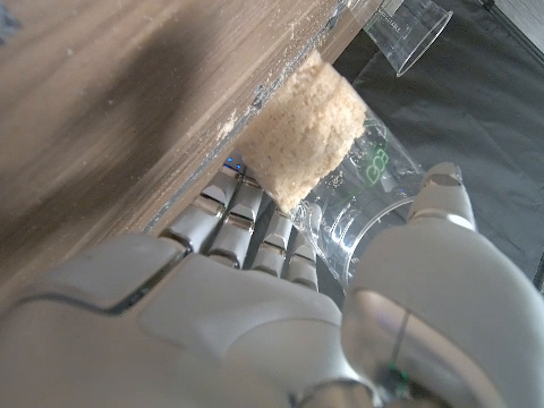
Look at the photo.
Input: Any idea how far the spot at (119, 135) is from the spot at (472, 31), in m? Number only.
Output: 1.081
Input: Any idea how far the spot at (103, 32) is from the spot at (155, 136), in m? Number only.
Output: 0.074
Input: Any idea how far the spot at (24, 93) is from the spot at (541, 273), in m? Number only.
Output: 1.052
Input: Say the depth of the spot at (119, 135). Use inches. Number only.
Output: 5.3
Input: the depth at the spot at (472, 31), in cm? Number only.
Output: 77.5
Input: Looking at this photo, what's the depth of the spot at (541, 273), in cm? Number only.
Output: 65.6
